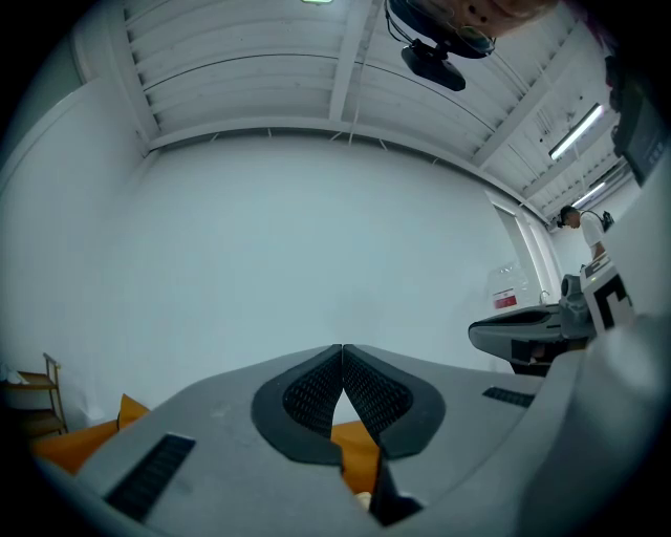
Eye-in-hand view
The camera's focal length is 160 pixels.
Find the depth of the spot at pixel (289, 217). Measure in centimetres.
roughly 84.9 cm
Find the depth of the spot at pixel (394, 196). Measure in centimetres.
roughly 109.4 cm
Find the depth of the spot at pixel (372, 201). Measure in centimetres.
roughly 102.5 cm
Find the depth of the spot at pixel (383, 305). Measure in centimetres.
roughly 76.6 cm
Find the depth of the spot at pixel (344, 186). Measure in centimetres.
roughly 102.9 cm
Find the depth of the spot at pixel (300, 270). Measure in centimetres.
roughly 75.1 cm
